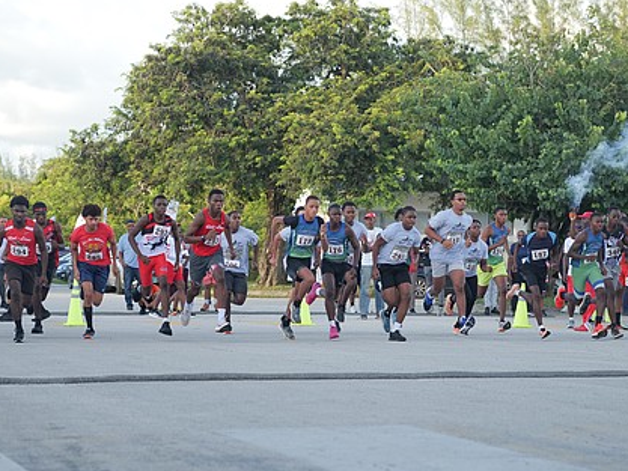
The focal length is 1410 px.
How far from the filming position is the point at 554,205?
37.2 metres

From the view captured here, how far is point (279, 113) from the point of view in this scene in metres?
47.5

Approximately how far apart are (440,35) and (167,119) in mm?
10652

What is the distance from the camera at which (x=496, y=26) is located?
166 feet

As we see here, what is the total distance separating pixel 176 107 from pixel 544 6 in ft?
44.7

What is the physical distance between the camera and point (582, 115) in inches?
1437

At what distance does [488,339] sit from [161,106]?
101 ft

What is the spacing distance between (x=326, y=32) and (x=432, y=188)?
673 centimetres

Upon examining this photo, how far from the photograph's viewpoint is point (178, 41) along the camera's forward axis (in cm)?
4892

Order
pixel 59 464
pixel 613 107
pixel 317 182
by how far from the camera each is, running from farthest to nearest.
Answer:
1. pixel 317 182
2. pixel 613 107
3. pixel 59 464

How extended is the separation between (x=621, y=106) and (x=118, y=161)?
824 inches

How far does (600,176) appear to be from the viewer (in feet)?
122

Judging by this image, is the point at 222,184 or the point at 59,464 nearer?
the point at 59,464

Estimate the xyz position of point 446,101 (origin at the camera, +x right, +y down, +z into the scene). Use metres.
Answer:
(3.64, -3.68, 38.76)

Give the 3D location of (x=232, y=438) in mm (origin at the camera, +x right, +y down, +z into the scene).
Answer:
(-463, 1158, 8050)

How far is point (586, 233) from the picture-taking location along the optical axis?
20.0 meters

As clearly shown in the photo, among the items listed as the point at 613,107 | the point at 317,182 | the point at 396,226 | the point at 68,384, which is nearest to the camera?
the point at 68,384

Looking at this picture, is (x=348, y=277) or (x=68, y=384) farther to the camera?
(x=348, y=277)

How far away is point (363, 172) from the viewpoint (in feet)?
150

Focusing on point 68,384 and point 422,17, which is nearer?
point 68,384

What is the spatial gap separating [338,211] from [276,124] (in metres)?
28.2

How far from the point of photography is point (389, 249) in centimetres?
1904

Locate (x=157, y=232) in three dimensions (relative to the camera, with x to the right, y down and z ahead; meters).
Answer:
(-2.21, -0.04, 19.93)
